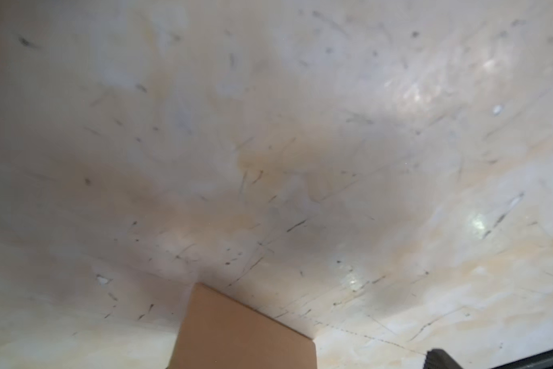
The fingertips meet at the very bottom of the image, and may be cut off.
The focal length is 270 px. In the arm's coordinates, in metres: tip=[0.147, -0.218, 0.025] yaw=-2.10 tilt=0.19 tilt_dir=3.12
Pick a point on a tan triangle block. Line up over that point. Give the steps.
Tan triangle block: pixel (246, 359)
Where the gripper would land: (306, 321)
Gap right in the image ≈ -0.020 m
Gap up in the image ≈ 0.009 m (as if seen from straight overhead; perspective puts the point's pixel below the landing spot)
Image right, in the arm's axes = (cos(yaw), sin(yaw)) = (cos(-2.10), sin(-2.10)) = (-0.505, -0.863)
Image up, in the arm's axes = (-sin(yaw), cos(yaw)) = (0.863, -0.505)
Move = gap right · image right + gap up · image up = -0.020 · (-0.505, -0.863) + 0.009 · (0.863, -0.505) = (0.018, 0.013) m
Target = tip + move = (0.147, -0.218) + (0.018, 0.013) = (0.165, -0.205) m
Distance to move = √(0.018² + 0.013²) = 0.022 m
Already lined up (within 0.02 m)? 0.022 ≥ 0.02, so no
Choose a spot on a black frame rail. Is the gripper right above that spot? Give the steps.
Black frame rail: pixel (549, 364)
Where the gripper would land: (306, 321)
Gap right in the image ≈ 0.133 m
Gap up in the image ≈ -0.053 m
Image right, in the arm's axes = (cos(yaw), sin(yaw)) = (cos(-2.10), sin(-2.10)) = (-0.505, -0.863)
Image up, in the arm's axes = (-sin(yaw), cos(yaw)) = (0.863, -0.505)
Move = gap right · image right + gap up · image up = 0.133 · (-0.505, -0.863) + (-0.053) · (0.863, -0.505) = (-0.113, -0.088) m
Target = tip + move = (0.147, -0.218) + (-0.113, -0.088) = (0.034, -0.306) m
Distance to move = √((-0.113)² + (-0.088)²) = 0.143 m
Lined up (within 0.02 m)? 0.143 ≥ 0.02, so no
